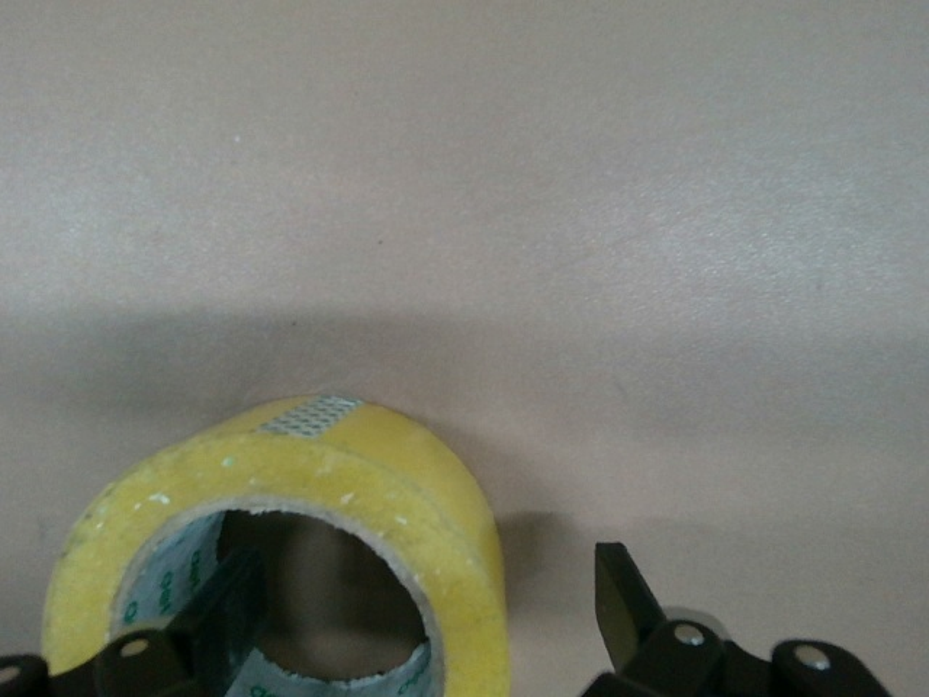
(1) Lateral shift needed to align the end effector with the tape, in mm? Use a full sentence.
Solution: The TCP must translate sideways to align with the tape, by 17 mm left.
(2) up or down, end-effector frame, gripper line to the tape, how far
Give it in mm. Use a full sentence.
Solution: In the eye-in-hand camera, the up/down gap between the gripper's aim and the tape is 40 mm up.
